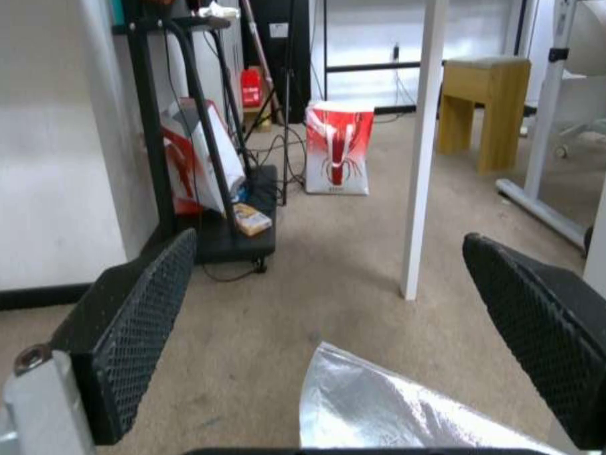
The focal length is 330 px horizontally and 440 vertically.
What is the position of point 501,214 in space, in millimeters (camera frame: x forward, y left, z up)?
(1292, -791, 38)

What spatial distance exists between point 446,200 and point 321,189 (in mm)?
555

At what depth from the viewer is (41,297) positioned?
37.04 inches

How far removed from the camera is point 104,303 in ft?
0.239

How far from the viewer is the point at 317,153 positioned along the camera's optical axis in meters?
1.464

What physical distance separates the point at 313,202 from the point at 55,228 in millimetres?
929

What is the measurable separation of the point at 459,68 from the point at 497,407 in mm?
1502

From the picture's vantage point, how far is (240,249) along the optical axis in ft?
3.322

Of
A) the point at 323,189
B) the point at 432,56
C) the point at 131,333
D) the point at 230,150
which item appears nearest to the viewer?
the point at 131,333

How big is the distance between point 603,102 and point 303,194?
1.183 metres

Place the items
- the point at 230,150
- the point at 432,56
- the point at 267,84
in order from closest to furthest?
the point at 432,56
the point at 230,150
the point at 267,84

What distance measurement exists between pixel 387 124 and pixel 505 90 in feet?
3.463

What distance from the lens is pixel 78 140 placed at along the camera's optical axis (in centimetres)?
81.3

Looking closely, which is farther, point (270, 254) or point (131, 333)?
point (270, 254)

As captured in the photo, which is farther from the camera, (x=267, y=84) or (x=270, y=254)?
(x=267, y=84)

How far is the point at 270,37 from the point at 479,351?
94.43 inches

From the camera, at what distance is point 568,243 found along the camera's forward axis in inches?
43.22

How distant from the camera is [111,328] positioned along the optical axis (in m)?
0.067

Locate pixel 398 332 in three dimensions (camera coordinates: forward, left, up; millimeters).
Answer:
(807, -235, -195)

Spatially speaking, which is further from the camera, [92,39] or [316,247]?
[316,247]

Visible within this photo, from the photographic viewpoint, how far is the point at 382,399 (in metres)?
0.317

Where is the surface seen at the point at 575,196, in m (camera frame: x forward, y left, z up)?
(1.433, -1.204, 0.105)

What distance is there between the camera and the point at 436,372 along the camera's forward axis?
70.6 cm
